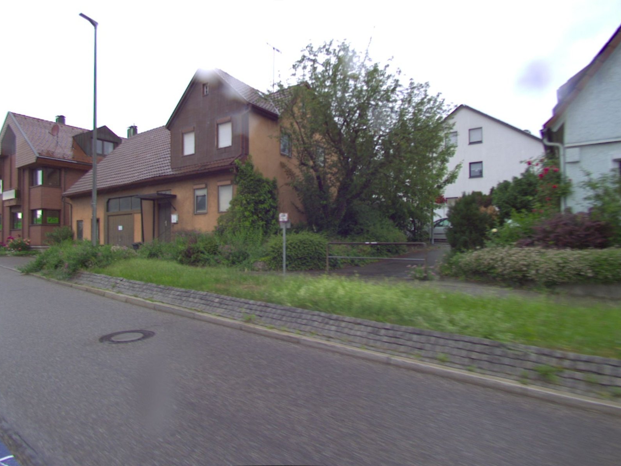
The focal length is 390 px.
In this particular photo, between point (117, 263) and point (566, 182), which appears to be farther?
point (117, 263)

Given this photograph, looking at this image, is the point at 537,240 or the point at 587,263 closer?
the point at 587,263

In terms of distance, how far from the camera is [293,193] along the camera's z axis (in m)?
18.4

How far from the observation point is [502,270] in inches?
371

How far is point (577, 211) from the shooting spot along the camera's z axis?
379 inches

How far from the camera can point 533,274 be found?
8.48 meters

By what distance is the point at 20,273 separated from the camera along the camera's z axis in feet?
50.2

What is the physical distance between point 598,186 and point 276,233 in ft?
35.5

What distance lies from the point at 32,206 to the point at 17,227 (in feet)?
12.4

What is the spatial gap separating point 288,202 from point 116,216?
10.3 metres

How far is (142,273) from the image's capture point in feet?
32.6

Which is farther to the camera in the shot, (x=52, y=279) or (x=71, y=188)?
(x=71, y=188)

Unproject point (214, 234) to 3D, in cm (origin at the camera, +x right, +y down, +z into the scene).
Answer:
(-407, 5, 1612)

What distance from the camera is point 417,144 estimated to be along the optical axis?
1617cm

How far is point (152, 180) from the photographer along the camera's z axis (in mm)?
18144

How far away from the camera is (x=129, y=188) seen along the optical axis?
19904 millimetres

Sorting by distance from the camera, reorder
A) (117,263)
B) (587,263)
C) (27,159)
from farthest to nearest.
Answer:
(27,159) > (117,263) > (587,263)

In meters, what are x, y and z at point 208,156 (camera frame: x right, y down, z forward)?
(-4.50, -3.28, 16.75)

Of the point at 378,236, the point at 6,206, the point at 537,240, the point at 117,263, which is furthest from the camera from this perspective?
the point at 6,206

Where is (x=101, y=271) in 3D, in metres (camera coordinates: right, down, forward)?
(-6.23, 1.10, 11.09)

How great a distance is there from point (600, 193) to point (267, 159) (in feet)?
37.8

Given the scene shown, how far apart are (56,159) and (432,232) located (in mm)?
26804

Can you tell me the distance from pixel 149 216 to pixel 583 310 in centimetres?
1826
